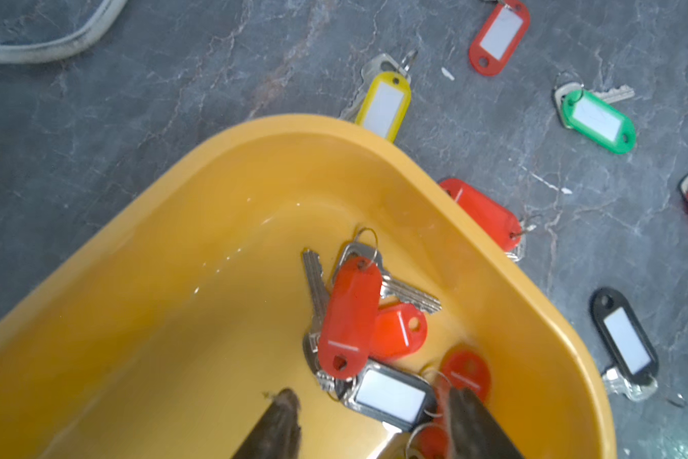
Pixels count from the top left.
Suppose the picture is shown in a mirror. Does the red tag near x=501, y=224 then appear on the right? no
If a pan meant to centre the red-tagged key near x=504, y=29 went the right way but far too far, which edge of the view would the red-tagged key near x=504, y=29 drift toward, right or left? left
